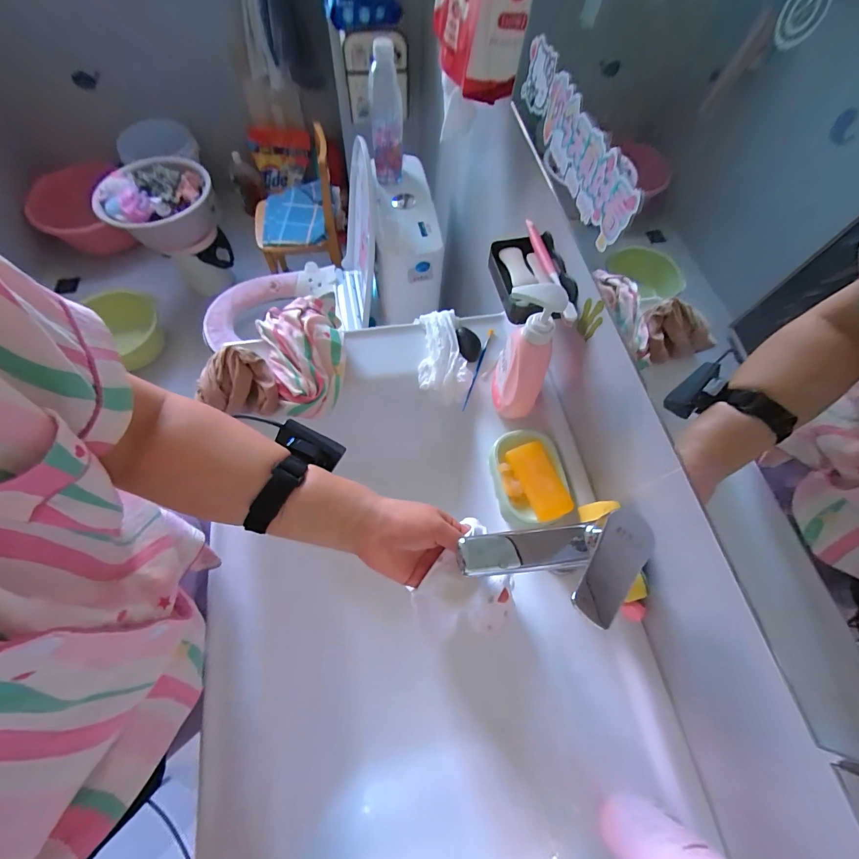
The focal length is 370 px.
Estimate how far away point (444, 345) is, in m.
0.59
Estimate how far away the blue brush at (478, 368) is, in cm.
60.7
